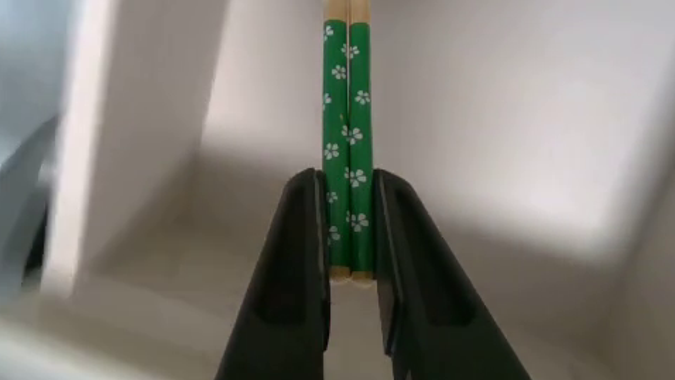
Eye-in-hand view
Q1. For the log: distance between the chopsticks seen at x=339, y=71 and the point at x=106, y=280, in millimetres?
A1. Somewhere around 197 millimetres.

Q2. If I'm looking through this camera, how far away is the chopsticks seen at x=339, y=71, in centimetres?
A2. 16.6 centimetres from the camera.

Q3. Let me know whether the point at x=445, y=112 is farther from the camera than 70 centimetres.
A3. Nope.

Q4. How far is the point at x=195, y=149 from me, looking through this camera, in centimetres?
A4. It's 35.9 centimetres away.

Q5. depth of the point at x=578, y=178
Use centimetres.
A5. Its depth is about 33.7 centimetres.

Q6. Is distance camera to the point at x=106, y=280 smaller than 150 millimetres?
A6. Nope.

